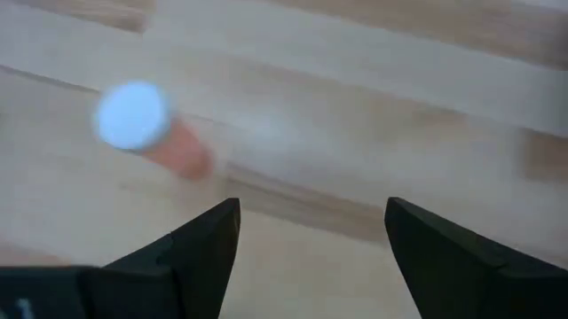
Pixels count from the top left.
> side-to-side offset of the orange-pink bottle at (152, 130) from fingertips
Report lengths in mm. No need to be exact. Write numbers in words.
Sixty millimetres to the left.
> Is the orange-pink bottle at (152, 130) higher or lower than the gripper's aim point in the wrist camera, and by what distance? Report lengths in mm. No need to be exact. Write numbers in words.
Thirty millimetres up.
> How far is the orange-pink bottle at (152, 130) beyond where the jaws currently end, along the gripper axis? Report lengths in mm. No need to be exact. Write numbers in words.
Six millimetres.
